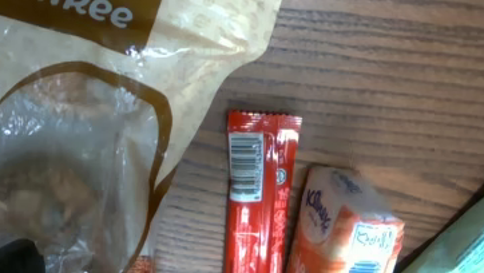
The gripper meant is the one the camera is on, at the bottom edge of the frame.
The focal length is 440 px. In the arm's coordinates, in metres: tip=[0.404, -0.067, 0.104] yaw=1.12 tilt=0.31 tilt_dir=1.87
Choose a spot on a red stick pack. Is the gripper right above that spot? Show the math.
Red stick pack: at (261, 134)
Where the gripper would land: (207, 127)
Error right in the image ~ 0.023 m
Error up in the image ~ -0.001 m
Image right, in the arm's axes = (cos(yaw), sin(yaw)) = (cos(1.12), sin(1.12)) = (0.436, 0.900)
Image up, in the arm's axes = (-sin(yaw), cos(yaw)) = (-0.900, 0.436)
Move = error right * image right + error up * image up = 0.023 * (0.436, 0.900) + (-0.001) * (-0.900, 0.436) = (0.011, 0.020) m
Target = tip + move = (0.404, -0.067) + (0.011, 0.020) = (0.415, -0.047) m
Distance to move = sqrt(0.011**2 + 0.020**2) = 0.023 m
Lined up (within 0.02 m)? 0.023 >= 0.02, so no
